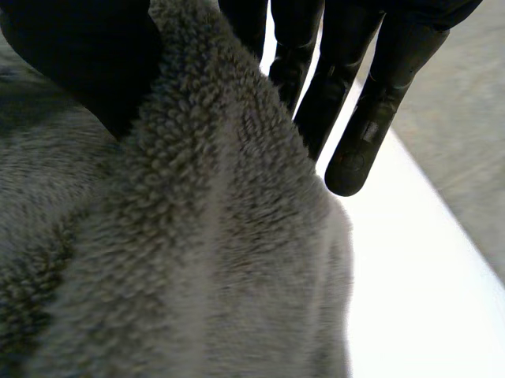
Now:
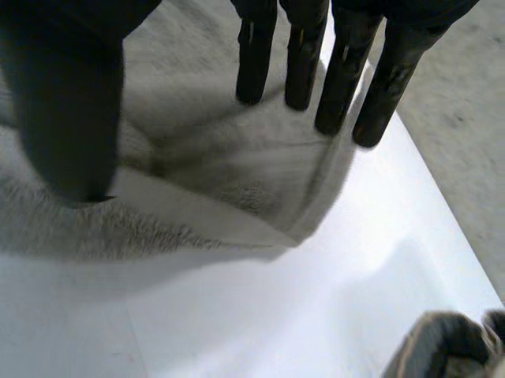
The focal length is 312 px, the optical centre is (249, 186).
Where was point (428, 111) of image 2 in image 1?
out of view
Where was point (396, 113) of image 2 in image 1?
[493, 274]
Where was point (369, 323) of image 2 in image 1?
out of view
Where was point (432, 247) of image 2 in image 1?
out of view
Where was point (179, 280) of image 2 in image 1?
out of view
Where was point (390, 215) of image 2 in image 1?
out of view
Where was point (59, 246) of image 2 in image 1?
out of view
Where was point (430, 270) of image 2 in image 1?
out of view
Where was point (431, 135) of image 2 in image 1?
out of view
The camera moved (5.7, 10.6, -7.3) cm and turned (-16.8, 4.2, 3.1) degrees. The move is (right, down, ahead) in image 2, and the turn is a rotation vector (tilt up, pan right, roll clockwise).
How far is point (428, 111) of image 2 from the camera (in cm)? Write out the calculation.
Same point in image 1: out of view, so can't triangulate
Depth by eye ≈ 52.8 cm
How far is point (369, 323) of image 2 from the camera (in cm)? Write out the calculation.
Same point in image 1: out of view, so can't triangulate
Depth by eye ≈ 26.7 cm
